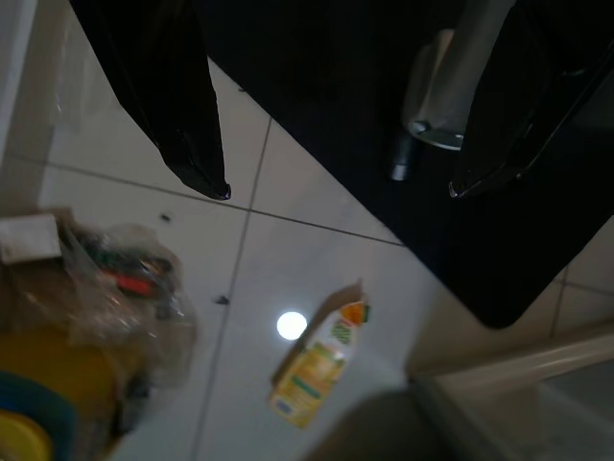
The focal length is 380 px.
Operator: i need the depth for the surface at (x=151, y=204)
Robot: The depth of the surface at (x=151, y=204) is 668 mm.
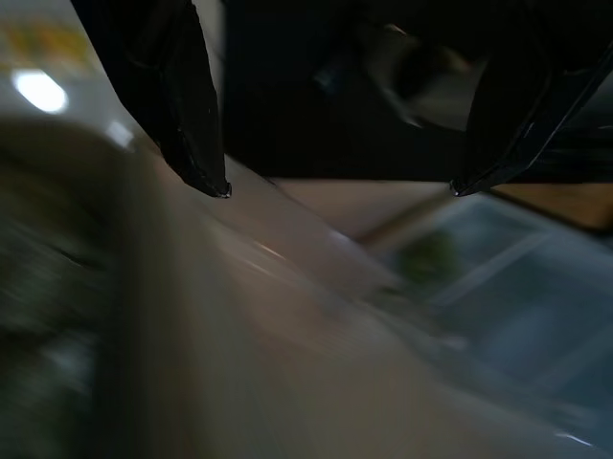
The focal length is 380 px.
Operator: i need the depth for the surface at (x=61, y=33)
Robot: The depth of the surface at (x=61, y=33) is 562 mm.
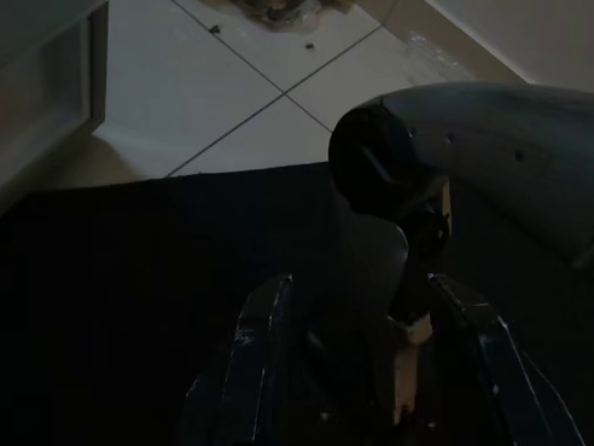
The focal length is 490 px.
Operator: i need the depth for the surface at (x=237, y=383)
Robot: The depth of the surface at (x=237, y=383) is 74 mm.
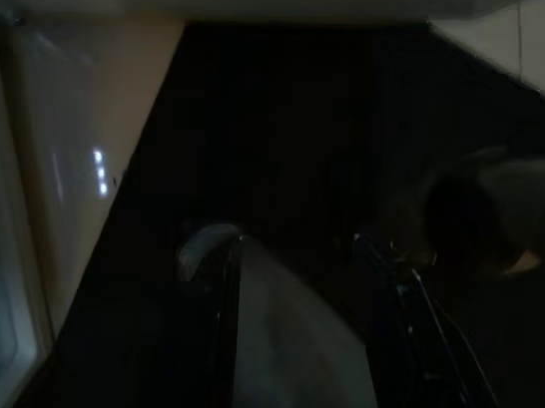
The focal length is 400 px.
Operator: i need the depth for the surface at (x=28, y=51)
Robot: The depth of the surface at (x=28, y=51) is 570 mm.
